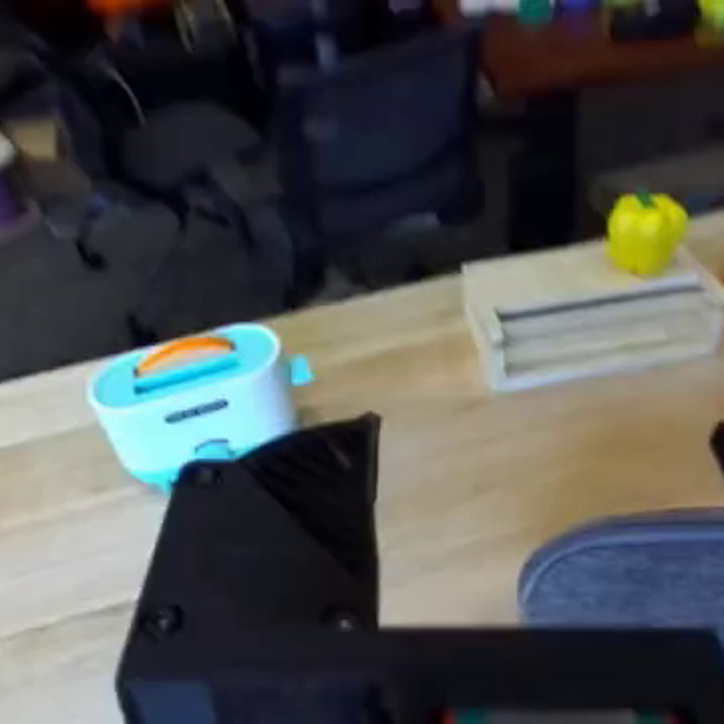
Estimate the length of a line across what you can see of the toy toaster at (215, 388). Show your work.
Actual span ≈ 13.4 cm
Edges: (109, 439), (284, 356)
Span in the image = √((284 − 109)² + (439 − 356)²) = 194 px
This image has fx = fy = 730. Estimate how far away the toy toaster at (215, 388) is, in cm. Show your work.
Distance = focal length × actual span ÷ span in the image = 730 × 13.4 ÷ 194 = 50.4 cm
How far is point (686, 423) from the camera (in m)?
0.51
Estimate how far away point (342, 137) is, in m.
1.39
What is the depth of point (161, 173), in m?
1.91
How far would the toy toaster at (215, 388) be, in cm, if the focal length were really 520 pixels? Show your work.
Distance = focal length × actual span ÷ span in the image = 520 × 13.4 ÷ 194 = 35.9 cm
